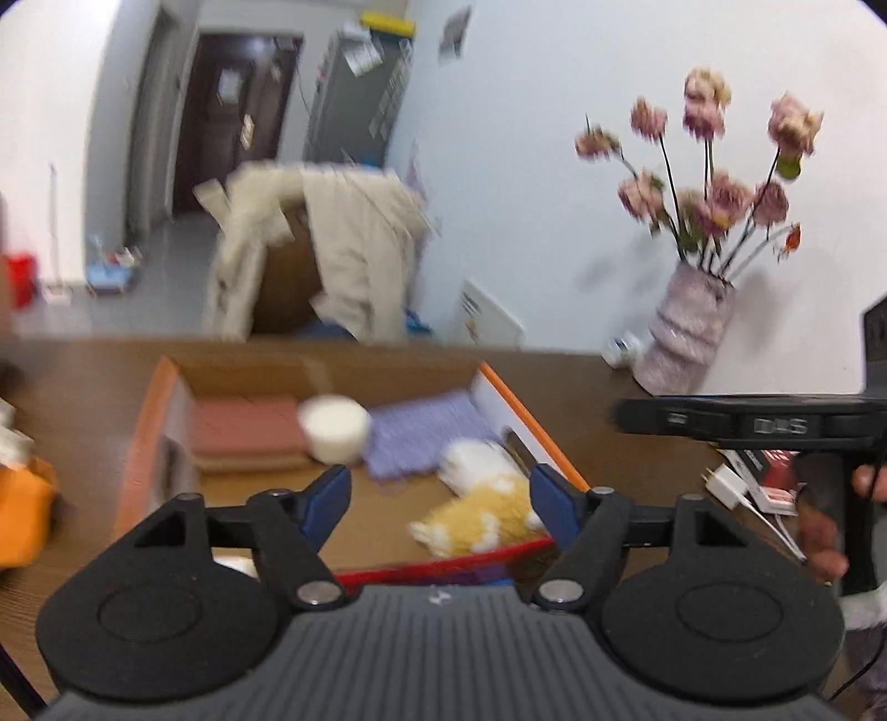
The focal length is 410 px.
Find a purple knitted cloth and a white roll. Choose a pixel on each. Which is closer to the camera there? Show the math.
Purple knitted cloth: at (422, 438), depth ≈ 38.5 cm
White roll: at (336, 427), depth ≈ 34.7 cm
Compare the depths: 34.7 < 38.5
Closer to the camera: white roll
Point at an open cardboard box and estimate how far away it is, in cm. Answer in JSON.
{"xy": [521, 414], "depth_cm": 38.5}
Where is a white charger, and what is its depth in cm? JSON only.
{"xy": [729, 488], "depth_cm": 42.4}
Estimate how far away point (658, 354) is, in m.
0.657
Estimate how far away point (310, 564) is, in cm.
6.6
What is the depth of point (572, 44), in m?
0.918
